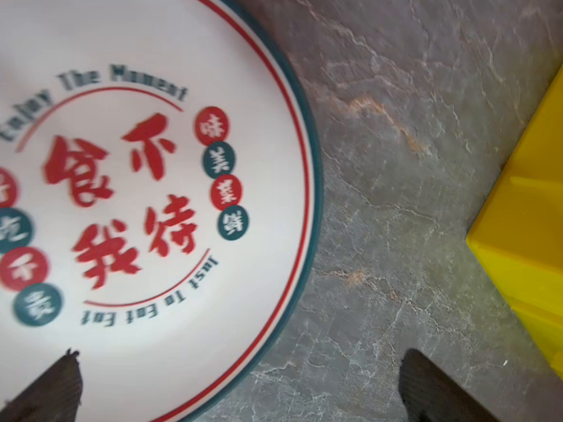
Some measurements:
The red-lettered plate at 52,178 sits 10.6 cm from the gripper's fingertips.
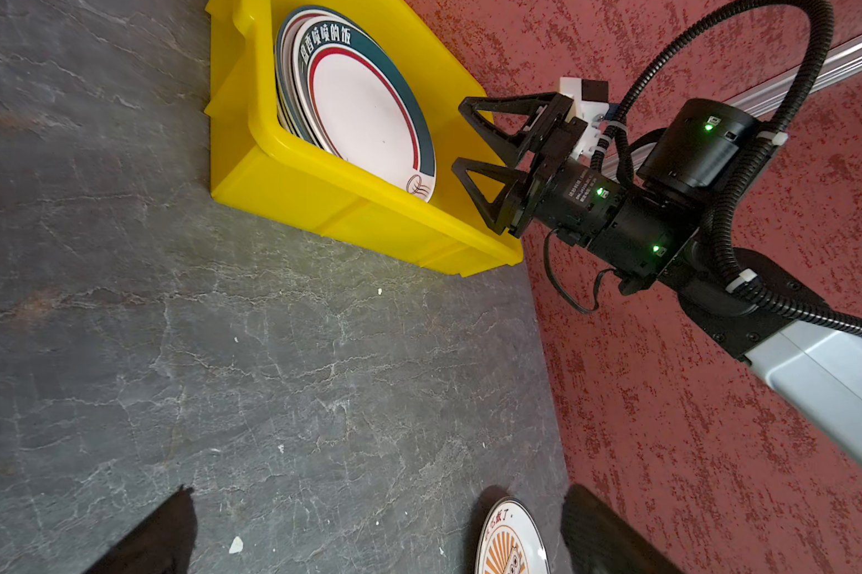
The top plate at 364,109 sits 36.9 cm from the gripper's fingertips.
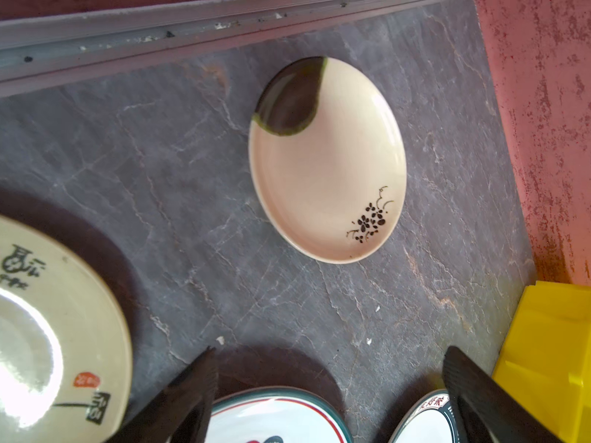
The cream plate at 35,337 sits 14.0 cm from the gripper's fingertips.
